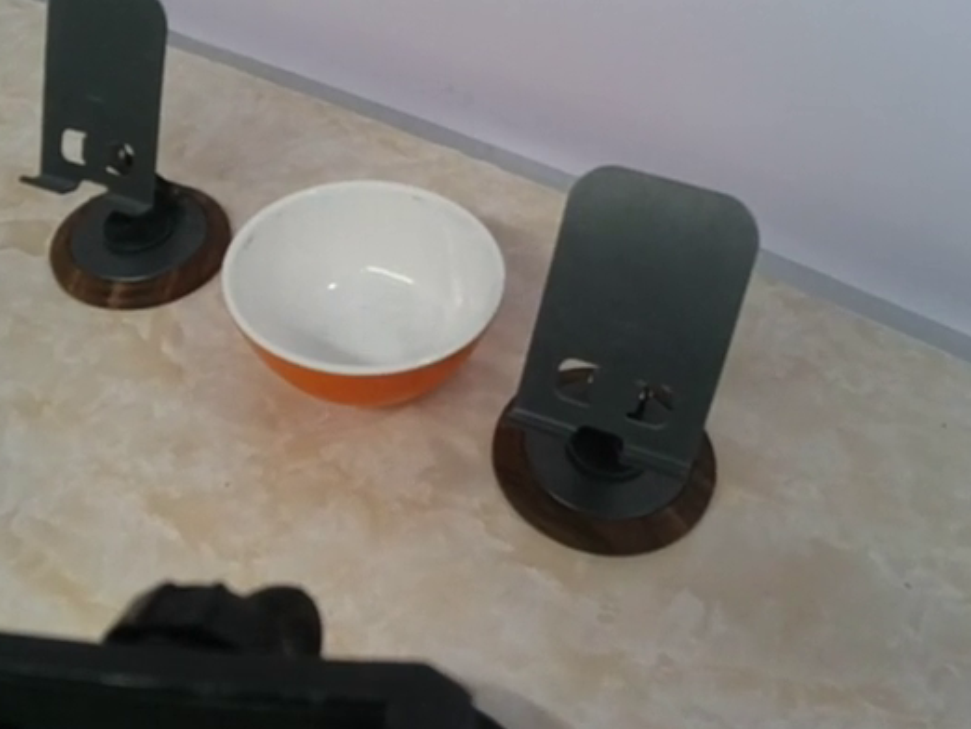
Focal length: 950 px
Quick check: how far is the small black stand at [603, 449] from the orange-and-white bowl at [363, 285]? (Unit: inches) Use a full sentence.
Going straight from the small black stand at [603, 449] to the orange-and-white bowl at [363, 285] covers 5.2in.
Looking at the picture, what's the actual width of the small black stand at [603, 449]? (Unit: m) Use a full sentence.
A grasp on the small black stand at [603, 449] requires a jaw opening of about 0.067m.
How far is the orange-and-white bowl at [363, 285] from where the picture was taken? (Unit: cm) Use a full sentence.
The orange-and-white bowl at [363, 285] sits 43.6cm from the camera.
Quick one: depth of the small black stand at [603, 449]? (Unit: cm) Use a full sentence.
From the viewpoint of this photo, the small black stand at [603, 449] is 38.1cm away.
